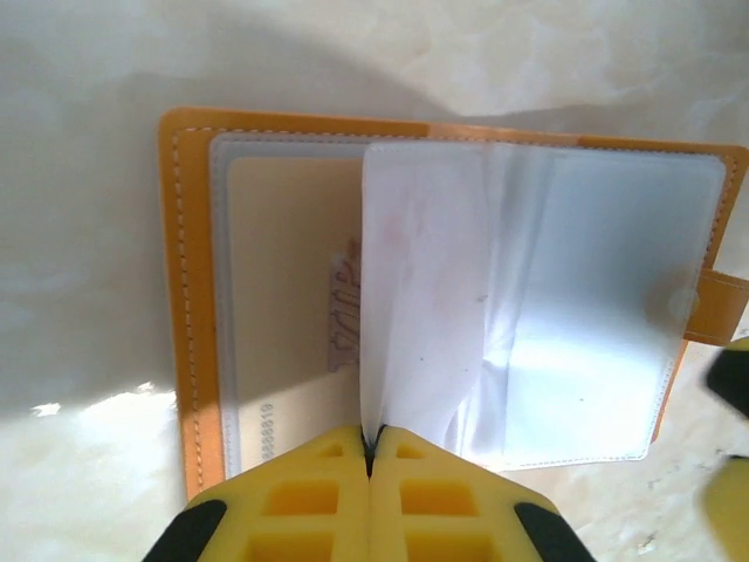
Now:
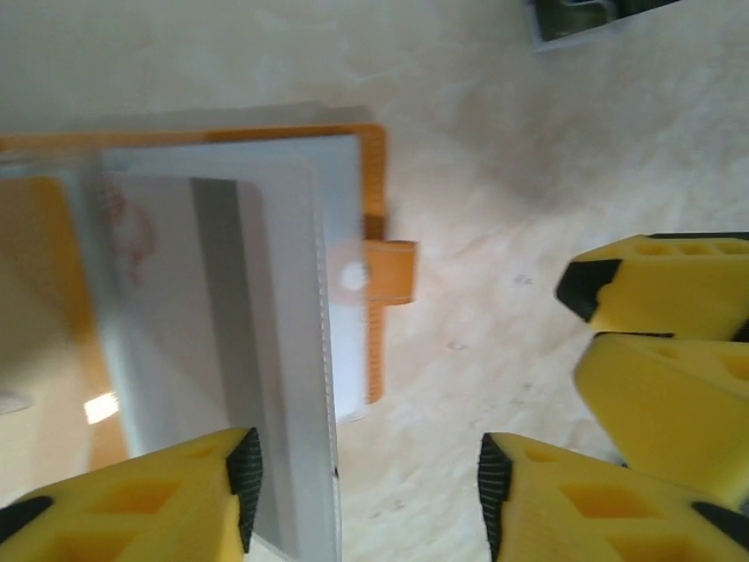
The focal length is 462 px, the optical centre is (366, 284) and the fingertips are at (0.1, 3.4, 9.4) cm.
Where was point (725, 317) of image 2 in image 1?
out of view
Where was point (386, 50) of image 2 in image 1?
[647, 61]
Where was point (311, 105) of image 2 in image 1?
[564, 117]
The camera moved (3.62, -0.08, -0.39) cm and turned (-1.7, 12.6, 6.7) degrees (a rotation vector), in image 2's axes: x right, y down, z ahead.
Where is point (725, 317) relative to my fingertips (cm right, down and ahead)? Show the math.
Same point in image 1: out of view, so can't triangulate
Depth by eye ≈ 14.1 cm
Right of the camera = (x - centre x) * depth / focal length = (725 - 366) * 14.1 / 462 = 11.0 cm
Down from the camera = (y - centre y) * depth / focal length = (317 - 284) * 14.1 / 462 = 1.0 cm
Offset = (right, down, depth) - fingertips = (11.0, 1.0, 14.1) - (0.1, 3.4, 9.4) = (10.9, -2.4, 4.7) cm
If I closed now, would that point be between the fingertips? no
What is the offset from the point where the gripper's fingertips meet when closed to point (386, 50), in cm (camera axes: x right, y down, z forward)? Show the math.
Same point in image 1: (647, 61)
Lens distortion: small
Corrected for the turn = (647, 61) rotated by (1.7, -12.6, -6.7) degrees = (500, 42)
Shift in x = 500 - 386 = 114 px
Pixels from centre = 500 - 366 = 134 px
Depth = (focal length * move right - pixels from centre * move ahead) / shift = (462 * 3.62 - 134 * (-0.39)) / 114 = (1672.44 - (-52.26)) / 114 = 1724.7 / 114 = 15.1 cm
Right of the camera = (x - centre x) * depth / focal length = (386 - 366) * 15.1 / 462 = 0.7 cm
Down from the camera = (y - centre y) * depth / focal length = (50 - 284) * 15.1 / 462 = -7.6 cm
Offset = (right, down, depth) - fingertips = (0.7, -7.6, 15.1) - (0.1, 3.4, 9.4) = (0.6, -11.0, 5.7) cm
If I closed now, would that point be between the fingertips? no
